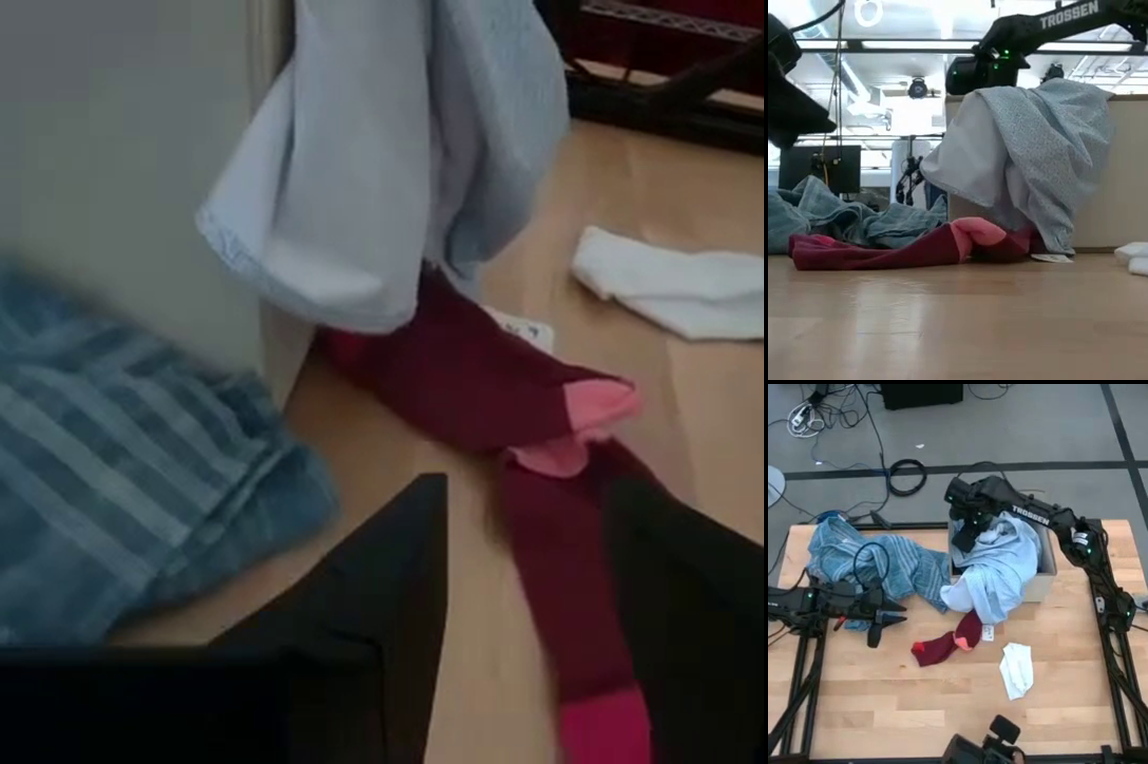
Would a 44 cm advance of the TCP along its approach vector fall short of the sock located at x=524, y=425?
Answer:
no
